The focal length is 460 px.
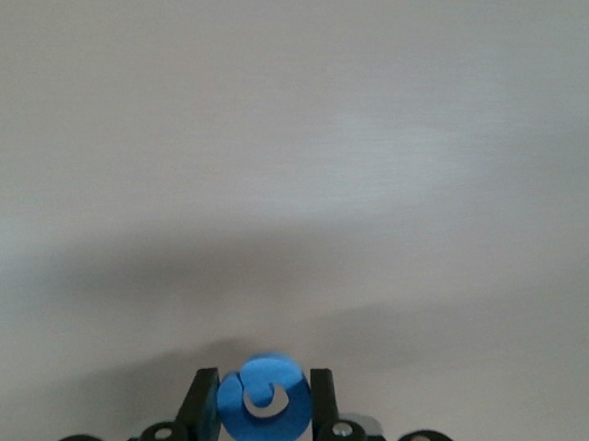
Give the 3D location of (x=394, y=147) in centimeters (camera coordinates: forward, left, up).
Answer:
(20.1, -4.4, 3.2)

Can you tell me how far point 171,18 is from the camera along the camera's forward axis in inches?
7.79

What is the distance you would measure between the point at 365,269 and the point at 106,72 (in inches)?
5.60

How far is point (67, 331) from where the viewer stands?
202 mm

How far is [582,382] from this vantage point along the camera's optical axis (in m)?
0.206

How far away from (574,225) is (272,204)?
0.136 m

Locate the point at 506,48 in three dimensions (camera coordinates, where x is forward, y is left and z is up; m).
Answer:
(0.200, -0.094, 0.076)

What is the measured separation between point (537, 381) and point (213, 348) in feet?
0.486

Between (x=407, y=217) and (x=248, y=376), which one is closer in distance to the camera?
(x=248, y=376)

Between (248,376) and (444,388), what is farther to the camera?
(444,388)

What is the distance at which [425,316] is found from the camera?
204 millimetres

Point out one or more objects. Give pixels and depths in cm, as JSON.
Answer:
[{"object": "round blue letter", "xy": [263, 402], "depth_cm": 14.7}]

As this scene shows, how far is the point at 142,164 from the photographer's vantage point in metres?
0.200

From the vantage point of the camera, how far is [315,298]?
0.203 m

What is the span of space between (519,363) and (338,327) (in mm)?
85

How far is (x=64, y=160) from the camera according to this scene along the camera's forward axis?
199 mm

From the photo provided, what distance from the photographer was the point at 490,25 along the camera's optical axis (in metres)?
0.200
